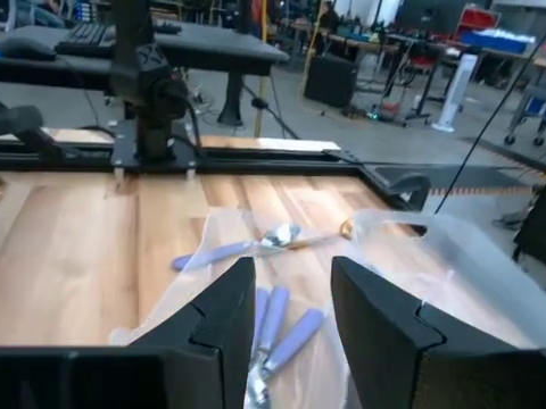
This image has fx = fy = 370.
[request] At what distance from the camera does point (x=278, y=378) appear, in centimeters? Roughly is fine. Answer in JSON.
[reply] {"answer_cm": 30}
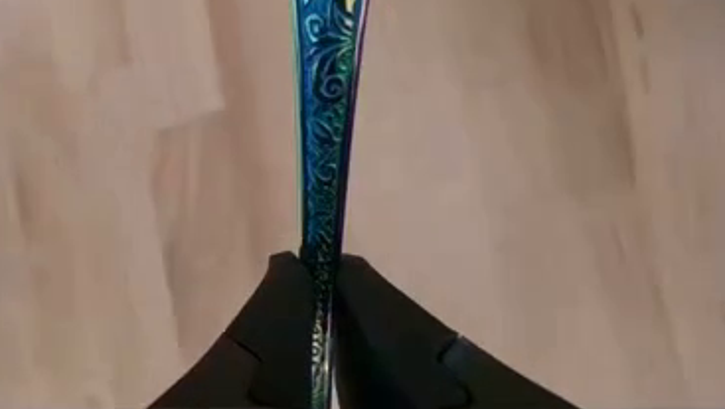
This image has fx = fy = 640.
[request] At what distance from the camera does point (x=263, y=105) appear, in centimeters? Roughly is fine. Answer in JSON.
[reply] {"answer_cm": 25}
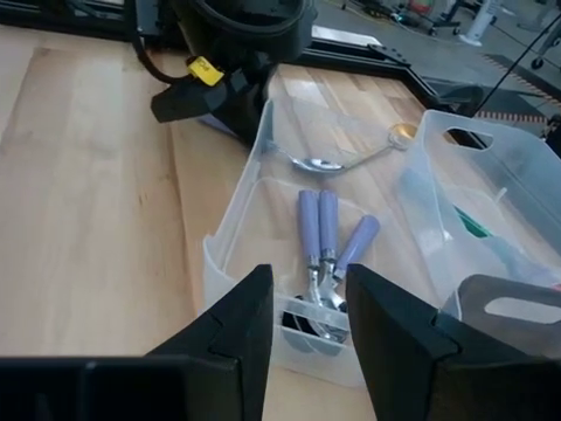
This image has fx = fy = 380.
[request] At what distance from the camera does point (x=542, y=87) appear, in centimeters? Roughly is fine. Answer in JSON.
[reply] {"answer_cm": 346}
